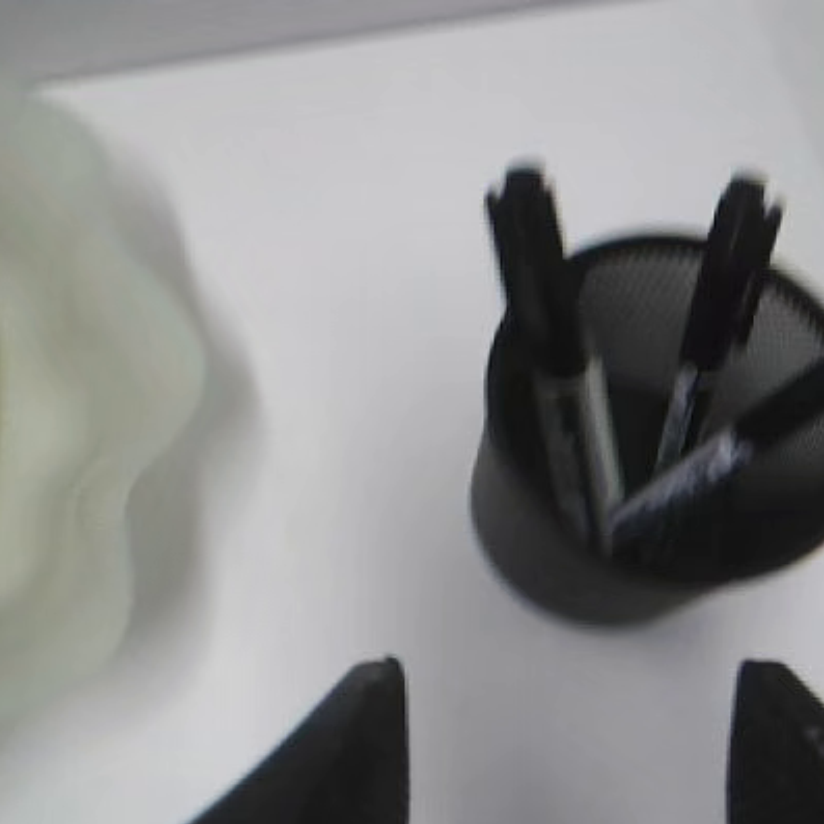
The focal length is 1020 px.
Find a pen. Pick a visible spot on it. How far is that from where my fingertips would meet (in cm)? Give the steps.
Where the fingertips would meet: at (565, 730), depth ≈ 12.0 cm
Pen: at (742, 239), depth ≈ 20.4 cm
Ahead = object depth − fingertip depth = 20.4 − 12.0 = 8.4 cm
Right of the fingertips ≈ 3.7 cm
Down from the fingertips ≈ -7.6 cm
Distance = √(ahead² + right² + down²) = √(8.4² + 3.7² + (-7.6)²) = 11.9 cm
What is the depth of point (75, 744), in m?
0.265
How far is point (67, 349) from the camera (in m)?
0.281
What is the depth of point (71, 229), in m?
0.258
